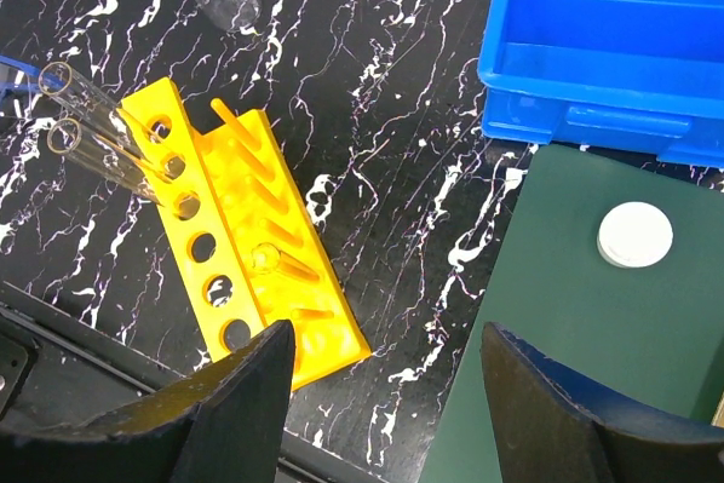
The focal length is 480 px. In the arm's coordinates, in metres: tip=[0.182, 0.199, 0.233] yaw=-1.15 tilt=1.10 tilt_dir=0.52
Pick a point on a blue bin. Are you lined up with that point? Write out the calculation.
Blue bin: pixel (636, 63)
Going straight down, the gripper lands at: (444, 358)
Offset right in the image ≈ 0.160 m
Offset up in the image ≈ 0.228 m
Image right, in the arm's axes = (cos(yaw), sin(yaw)) = (cos(-1.15), sin(-1.15)) = (0.408, -0.913)
Image up, in the arm's axes = (-sin(yaw), cos(yaw)) = (0.913, 0.408)
Move = offset right × image right + offset up × image up = 0.160 × (0.408, -0.913) + 0.228 × (0.913, 0.408) = (0.273, -0.053) m
Target = tip + move = (0.182, 0.199) + (0.273, -0.053) = (0.455, 0.146) m
Distance to move = √(0.273² + (-0.053)²) = 0.278 m
Lined up (within 0.02 m)? 0.278 ≥ 0.02, so no
